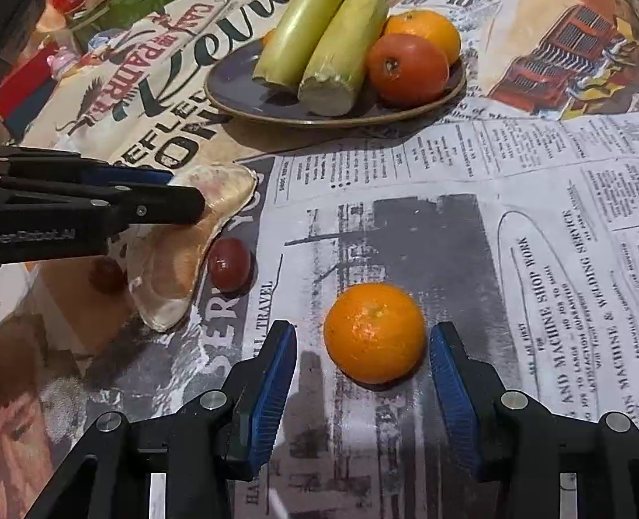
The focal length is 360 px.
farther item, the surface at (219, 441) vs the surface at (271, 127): the surface at (271, 127)
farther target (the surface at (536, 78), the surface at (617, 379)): the surface at (536, 78)
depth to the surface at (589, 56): 9 inches
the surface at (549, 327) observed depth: 5 inches
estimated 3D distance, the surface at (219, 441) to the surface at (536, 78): 11 inches
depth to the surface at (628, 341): 4 inches
